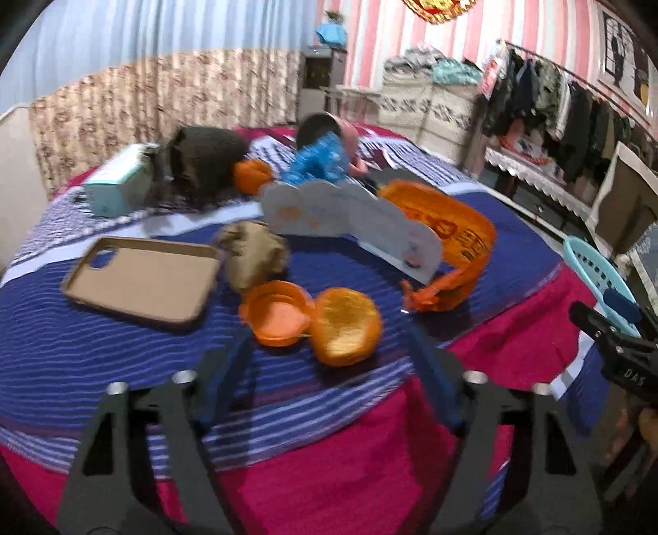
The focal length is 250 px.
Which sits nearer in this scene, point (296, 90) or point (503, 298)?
point (503, 298)

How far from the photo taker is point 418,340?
9.8cm

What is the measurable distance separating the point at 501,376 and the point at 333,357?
11.4 cm

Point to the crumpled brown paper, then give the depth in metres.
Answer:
[255,255], 0.139 metres

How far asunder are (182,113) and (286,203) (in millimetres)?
2390

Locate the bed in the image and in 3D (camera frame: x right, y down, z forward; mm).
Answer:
[123,362], at (-124, 61, 107)

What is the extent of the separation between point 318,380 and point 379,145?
40.4 cm

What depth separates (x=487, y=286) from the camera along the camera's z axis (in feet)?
0.61

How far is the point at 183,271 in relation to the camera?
0.17 meters

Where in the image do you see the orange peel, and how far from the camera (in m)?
[325,325], 0.126 m

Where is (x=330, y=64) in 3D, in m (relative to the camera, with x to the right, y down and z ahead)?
(0.021, -2.051, 2.054)

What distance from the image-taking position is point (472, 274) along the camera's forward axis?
0.475 feet

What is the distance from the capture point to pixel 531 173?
4.589 feet

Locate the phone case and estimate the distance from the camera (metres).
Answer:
(140, 280), 0.155 metres

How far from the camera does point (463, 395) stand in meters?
0.07

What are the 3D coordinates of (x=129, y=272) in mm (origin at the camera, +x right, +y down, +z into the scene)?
(-161, 8, 159)

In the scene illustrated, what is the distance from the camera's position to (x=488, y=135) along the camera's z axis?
55.05 inches

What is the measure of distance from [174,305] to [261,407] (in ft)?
0.29

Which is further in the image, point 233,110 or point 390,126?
point 233,110

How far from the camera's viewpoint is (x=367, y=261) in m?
0.20

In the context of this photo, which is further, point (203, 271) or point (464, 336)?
point (203, 271)
